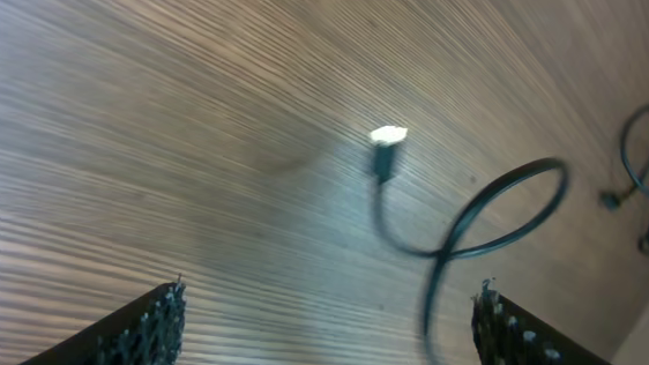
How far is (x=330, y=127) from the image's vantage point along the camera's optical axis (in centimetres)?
26.8

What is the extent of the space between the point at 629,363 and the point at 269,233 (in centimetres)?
85.7

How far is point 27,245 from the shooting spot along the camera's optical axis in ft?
0.684

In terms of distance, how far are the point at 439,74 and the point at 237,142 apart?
0.552 feet

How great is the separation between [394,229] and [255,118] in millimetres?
163

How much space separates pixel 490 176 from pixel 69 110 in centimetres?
34.5

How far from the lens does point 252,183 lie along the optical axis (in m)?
0.256

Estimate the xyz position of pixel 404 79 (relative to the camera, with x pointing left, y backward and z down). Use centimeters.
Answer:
(-6.1, -28.2, -7.9)

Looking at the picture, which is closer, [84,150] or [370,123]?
[84,150]

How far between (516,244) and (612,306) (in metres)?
0.386

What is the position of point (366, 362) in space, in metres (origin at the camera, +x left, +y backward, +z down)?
(-0.043, -0.382, 0.182)

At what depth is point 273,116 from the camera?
0.246 metres

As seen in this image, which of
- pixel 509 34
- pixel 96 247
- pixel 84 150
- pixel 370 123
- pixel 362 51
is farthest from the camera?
pixel 509 34

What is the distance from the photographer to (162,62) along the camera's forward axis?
206 mm

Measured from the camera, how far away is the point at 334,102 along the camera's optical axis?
26.1 centimetres

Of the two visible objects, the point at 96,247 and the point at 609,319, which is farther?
the point at 609,319

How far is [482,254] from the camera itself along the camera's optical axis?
1.342 ft

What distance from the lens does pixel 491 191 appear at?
1.238ft

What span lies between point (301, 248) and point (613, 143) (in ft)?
1.411

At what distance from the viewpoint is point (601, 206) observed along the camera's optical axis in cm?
50.0

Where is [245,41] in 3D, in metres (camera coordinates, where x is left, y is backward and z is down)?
(0.047, -0.221, -0.084)

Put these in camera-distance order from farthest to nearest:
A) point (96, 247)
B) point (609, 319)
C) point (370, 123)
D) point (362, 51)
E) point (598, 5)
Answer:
point (609, 319), point (598, 5), point (370, 123), point (362, 51), point (96, 247)

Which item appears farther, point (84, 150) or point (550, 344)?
point (84, 150)
